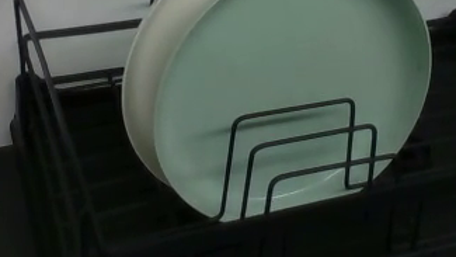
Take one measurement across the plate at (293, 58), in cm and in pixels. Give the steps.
Physical span ≈ 19.2 cm
Edge pixels: (155, 137), (421, 19)
Apparent span = √((421 − 155)² + (137 − 19)²) = 291 px
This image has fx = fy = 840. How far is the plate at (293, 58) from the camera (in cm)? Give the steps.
Depth = focal length × physical span ÷ apparent span = 840 × 19.2 ÷ 291 = 55.4 cm
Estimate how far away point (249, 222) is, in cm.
42.2
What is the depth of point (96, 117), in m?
0.699
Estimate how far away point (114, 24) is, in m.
0.697
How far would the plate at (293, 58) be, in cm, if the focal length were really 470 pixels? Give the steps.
Depth = focal length × physical span ÷ apparent span = 470 × 19.2 ÷ 291 = 31.0 cm
